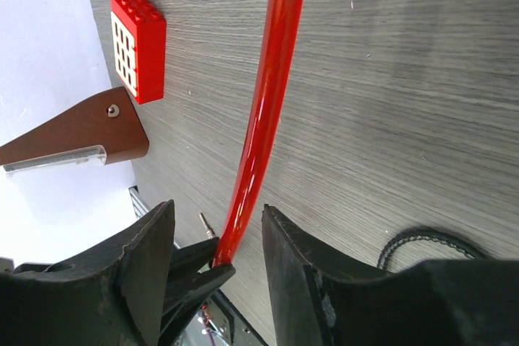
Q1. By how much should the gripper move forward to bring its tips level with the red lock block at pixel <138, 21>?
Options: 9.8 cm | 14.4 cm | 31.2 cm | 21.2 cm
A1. 21.2 cm

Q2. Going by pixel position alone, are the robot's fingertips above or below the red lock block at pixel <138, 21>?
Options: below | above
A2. below

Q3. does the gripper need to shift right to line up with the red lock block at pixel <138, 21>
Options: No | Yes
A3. No

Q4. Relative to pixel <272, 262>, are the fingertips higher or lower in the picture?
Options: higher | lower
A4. higher

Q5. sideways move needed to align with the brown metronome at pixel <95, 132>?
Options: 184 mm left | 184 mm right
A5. 184 mm left

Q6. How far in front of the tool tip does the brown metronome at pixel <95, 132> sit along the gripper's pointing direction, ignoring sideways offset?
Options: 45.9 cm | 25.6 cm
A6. 25.6 cm

